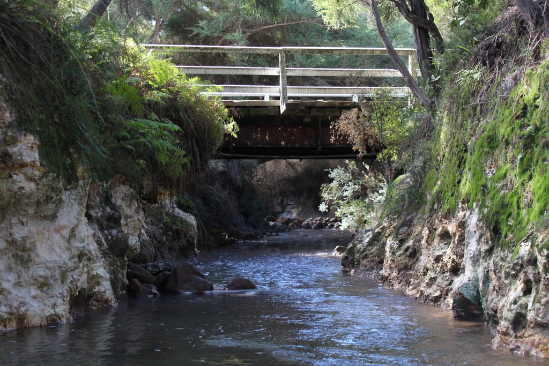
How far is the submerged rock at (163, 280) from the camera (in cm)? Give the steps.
Edge pixels: (168, 270), (159, 291)
Actual span ≈ 38.8 cm
Apparent span = √((168 − 159)² + (291 − 270)²) = 23 px
Focal length ≈ 590 px
Depth = focal length × actual span / apparent span = 590 × 38.8 / 23 = 995.3 cm
